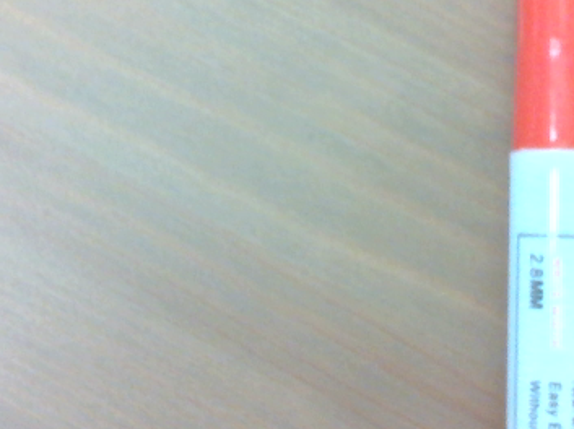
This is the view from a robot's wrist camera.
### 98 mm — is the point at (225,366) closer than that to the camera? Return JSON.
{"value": false}

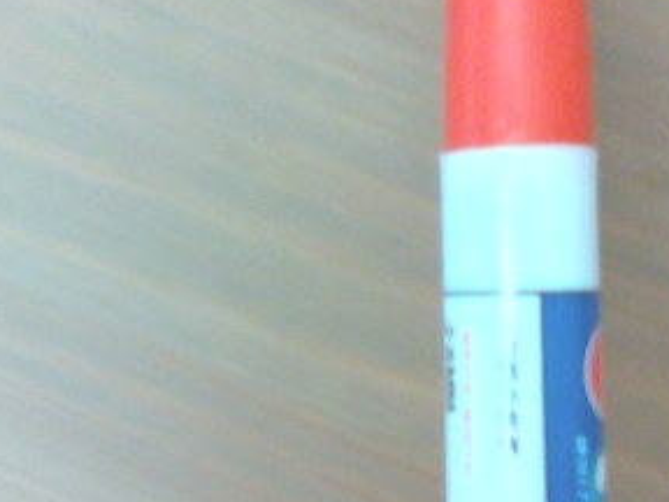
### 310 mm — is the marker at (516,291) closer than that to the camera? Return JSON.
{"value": true}

